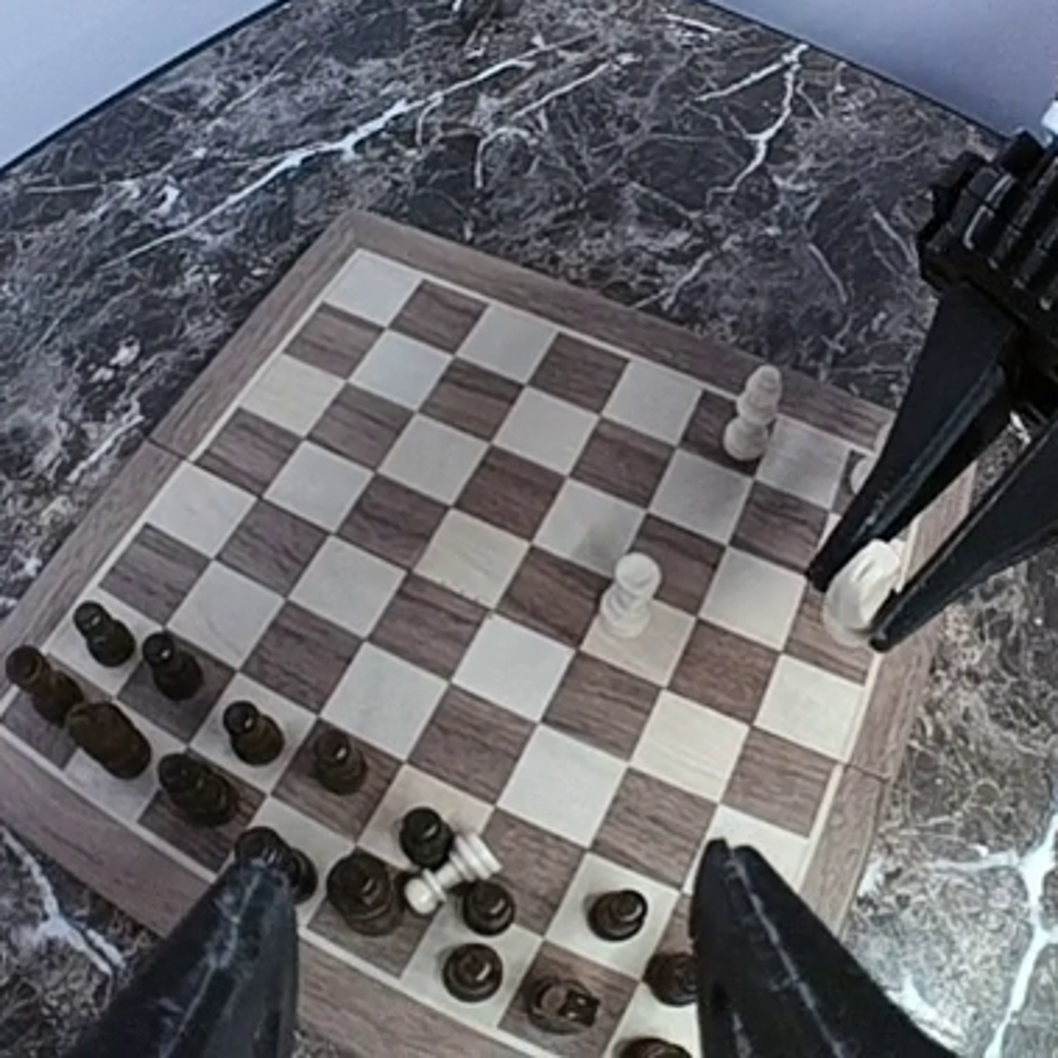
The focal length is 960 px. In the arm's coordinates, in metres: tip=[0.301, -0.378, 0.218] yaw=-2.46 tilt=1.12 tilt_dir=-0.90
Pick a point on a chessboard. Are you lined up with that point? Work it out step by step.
Chessboard: pixel (381, 515)
Spot straight below the gripper: (471, 1003)
Gap right in the picture: about -0.031 m
Gap up in the picture: about 0.162 m
Picture right, in the arm's axes = (cos(yaw), sin(yaw)) = (cos(-2.46), sin(-2.46)) = (-0.777, -0.630)
Picture up, in the arm's axes = (-sin(yaw), cos(yaw)) = (0.630, -0.777)
Move = gap right * picture right + gap up * picture up = -0.031 * (-0.777, -0.630) + 0.162 * (0.630, -0.777) = (0.126, -0.106) m
New position = tip + move = (0.301, -0.378) + (0.126, -0.106) = (0.427, -0.484) m
Length of the move = sqrt(0.126^2 + (-0.106)^2) = 0.165 m
Lined up (within 0.02 m)? 0.165 >= 0.02, so no
